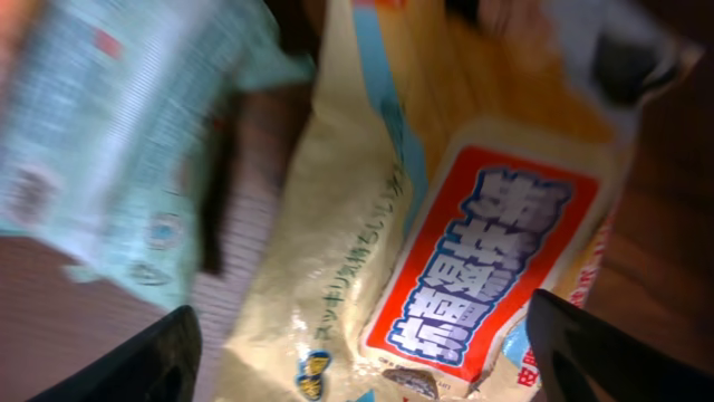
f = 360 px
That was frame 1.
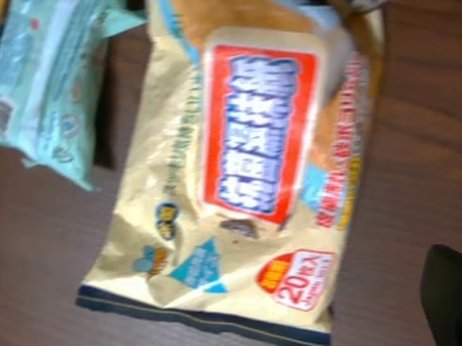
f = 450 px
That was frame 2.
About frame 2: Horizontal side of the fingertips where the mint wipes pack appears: left
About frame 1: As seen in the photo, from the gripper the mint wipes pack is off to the left.
